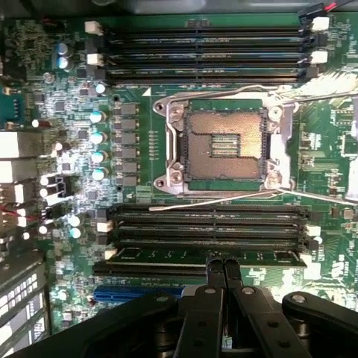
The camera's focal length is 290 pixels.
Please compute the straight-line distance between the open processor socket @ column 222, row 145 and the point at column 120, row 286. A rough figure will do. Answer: It comes to 14 cm.
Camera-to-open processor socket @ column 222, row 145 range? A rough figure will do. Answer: About 21 cm from the camera.
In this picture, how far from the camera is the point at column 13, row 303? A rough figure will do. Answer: Somewhere near 21 cm.
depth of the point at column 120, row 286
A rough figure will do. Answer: I'd estimate 24 cm.
